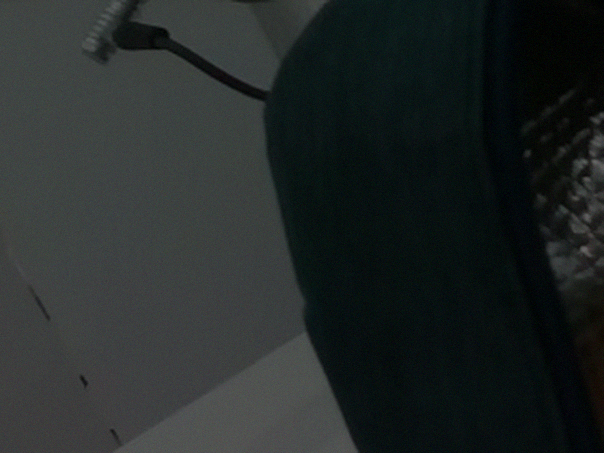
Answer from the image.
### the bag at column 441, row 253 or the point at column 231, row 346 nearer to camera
Should be the bag at column 441, row 253.

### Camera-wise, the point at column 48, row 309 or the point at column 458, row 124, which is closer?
Looks like the point at column 458, row 124.

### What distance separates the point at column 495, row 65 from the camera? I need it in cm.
Roughly 20.1 centimeters from the viewpoint.

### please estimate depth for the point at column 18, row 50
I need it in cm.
Maybe 132.9 centimeters.

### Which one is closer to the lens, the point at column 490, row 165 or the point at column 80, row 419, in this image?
The point at column 490, row 165 is nearer.

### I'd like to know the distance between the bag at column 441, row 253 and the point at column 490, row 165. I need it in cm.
Roughly 1.8 centimeters in a straight line.

